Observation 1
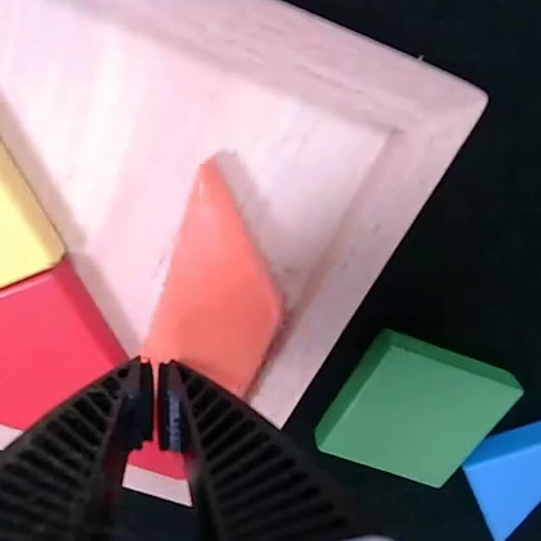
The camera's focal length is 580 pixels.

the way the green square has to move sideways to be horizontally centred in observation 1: left.
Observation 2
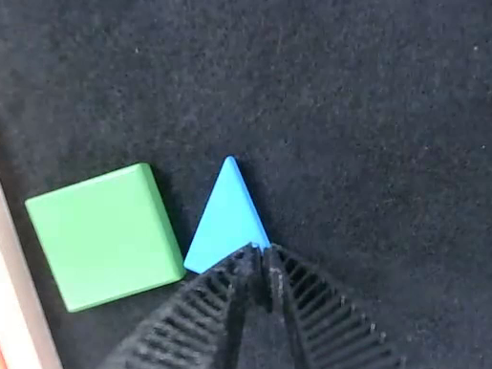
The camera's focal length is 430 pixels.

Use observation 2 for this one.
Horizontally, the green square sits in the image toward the left.
